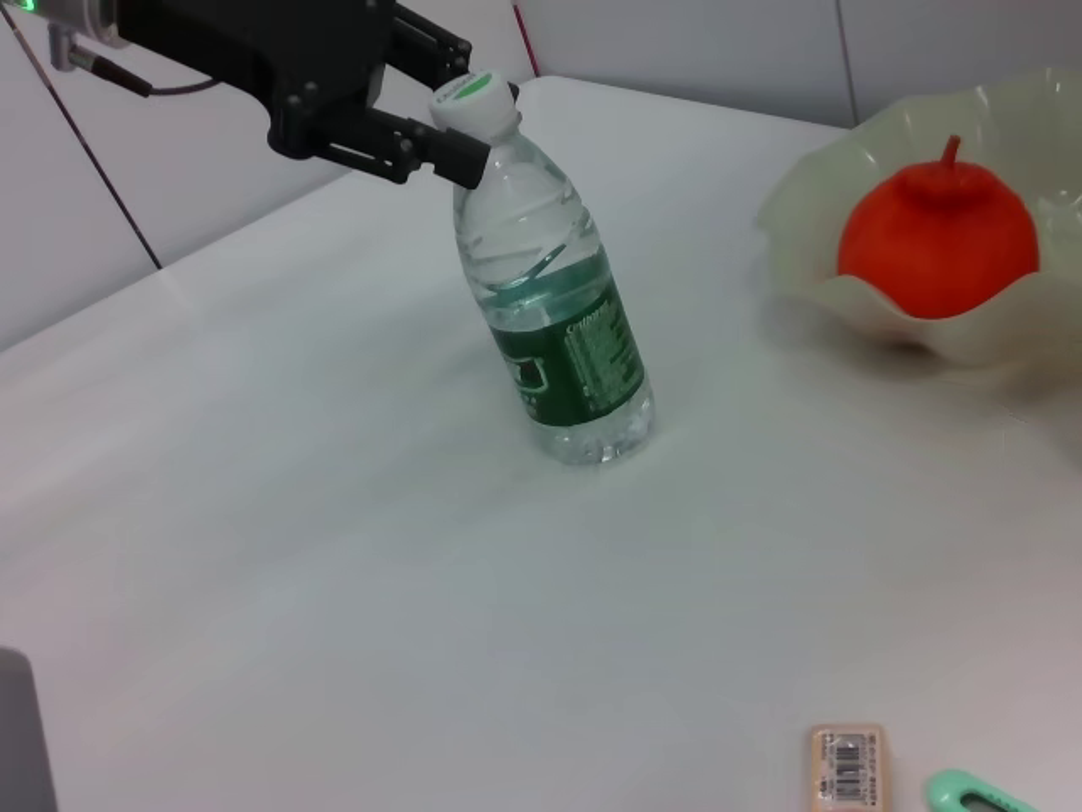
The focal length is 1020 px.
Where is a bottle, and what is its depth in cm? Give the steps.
Location: (535, 263)
Opposite edges: (468, 76), (605, 460)
Span in pixels = √((605 - 468)² + (460 - 76)²) = 408 px
Physical span ≈ 17.7 cm
Distance = focal length · physical span / span in pixels = 1020 · 17.7 / 408 = 44.2 cm
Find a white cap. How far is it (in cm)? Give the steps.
Location: (475, 105)
Opposite edges: (439, 126), (510, 91)
Span in pixels = √((510 - 439)² + (126 - 91)²) = 79 px
Physical span ≈ 3.1 cm
Distance = focal length · physical span / span in pixels = 1020 · 3.1 / 79 = 40.0 cm
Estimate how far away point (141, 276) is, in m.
0.895
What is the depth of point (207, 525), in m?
0.540
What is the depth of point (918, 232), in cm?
44.3
